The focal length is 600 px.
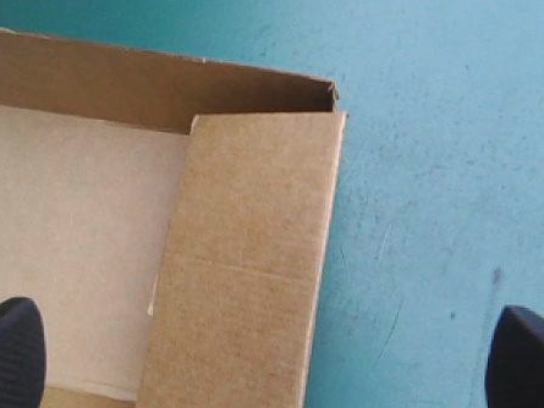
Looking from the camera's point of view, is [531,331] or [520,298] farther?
[520,298]

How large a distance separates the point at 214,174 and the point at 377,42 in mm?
177

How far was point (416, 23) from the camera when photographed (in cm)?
42.7

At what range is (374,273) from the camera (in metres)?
0.387

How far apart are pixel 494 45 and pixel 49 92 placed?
30.3 centimetres

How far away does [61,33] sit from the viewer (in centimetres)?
44.2

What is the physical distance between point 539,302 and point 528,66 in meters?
0.158

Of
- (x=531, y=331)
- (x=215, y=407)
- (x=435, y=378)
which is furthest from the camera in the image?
(x=435, y=378)

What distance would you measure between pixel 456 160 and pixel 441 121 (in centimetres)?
2.9

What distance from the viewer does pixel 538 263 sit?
383 millimetres

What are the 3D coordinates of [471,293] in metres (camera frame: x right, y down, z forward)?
(0.124, 0.056, 0.381)

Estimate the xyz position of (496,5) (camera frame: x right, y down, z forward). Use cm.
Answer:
(15.8, -14.0, 42.7)

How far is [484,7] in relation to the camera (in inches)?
16.79

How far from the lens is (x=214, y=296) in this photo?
301mm

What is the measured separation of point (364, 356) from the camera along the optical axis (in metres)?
0.376

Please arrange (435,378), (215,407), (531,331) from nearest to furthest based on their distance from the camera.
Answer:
(531,331)
(215,407)
(435,378)

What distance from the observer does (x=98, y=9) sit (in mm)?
445

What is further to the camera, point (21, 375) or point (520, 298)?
point (520, 298)

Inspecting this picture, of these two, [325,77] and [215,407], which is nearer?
[215,407]

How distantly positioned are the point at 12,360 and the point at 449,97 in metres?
0.362

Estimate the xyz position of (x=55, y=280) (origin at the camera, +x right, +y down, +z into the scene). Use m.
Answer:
(-0.142, 0.050, 0.397)

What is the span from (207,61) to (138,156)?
0.393 ft

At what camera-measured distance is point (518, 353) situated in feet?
0.363
